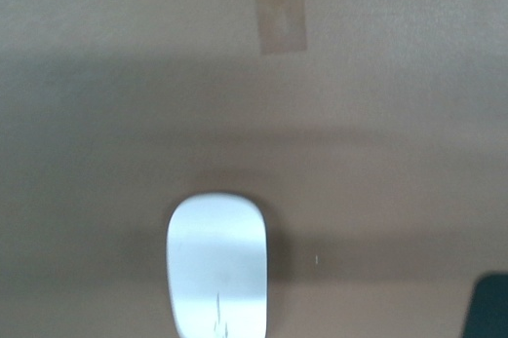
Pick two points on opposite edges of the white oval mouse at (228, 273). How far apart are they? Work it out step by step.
Actual size ≈ 5.8 cm
Edge pixels: (168, 273), (266, 273)
Size in pixels = 266 - 168 = 98 px
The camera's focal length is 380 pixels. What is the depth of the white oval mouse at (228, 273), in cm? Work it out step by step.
Depth = focal length * actual size / size in pixels = 380 * 5.8 / 98 = 22.5 cm
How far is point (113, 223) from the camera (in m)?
0.226
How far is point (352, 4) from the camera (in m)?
0.181
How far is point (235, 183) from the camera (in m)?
0.217
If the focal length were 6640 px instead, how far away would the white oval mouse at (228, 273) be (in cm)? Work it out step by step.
Depth = focal length * actual size / size in pixels = 6640 * 5.8 / 98 = 393.0 cm
